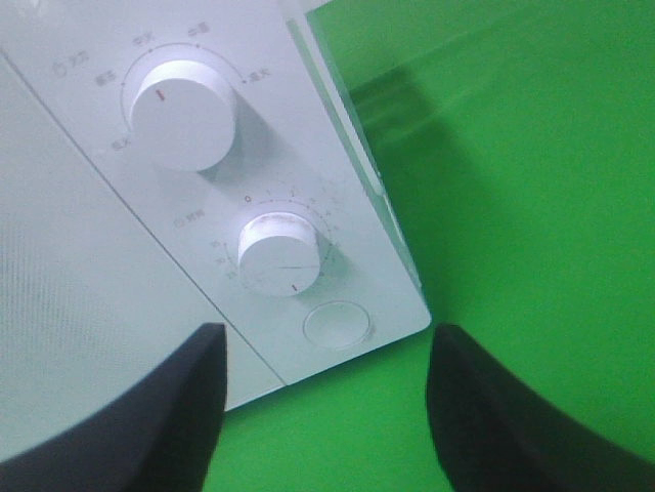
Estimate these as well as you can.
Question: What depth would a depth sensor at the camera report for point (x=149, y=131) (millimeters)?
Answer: Its depth is about 185mm.

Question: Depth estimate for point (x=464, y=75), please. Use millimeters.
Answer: The depth is 529mm.

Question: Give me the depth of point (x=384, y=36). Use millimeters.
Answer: Depth: 714mm.

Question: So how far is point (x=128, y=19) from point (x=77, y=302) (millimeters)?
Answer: Straight line: 138mm.

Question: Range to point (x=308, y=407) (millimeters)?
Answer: Maybe 298mm.

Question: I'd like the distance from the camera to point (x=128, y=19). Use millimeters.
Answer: Close to 178mm.

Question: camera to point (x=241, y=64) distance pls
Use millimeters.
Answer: The depth is 190mm.

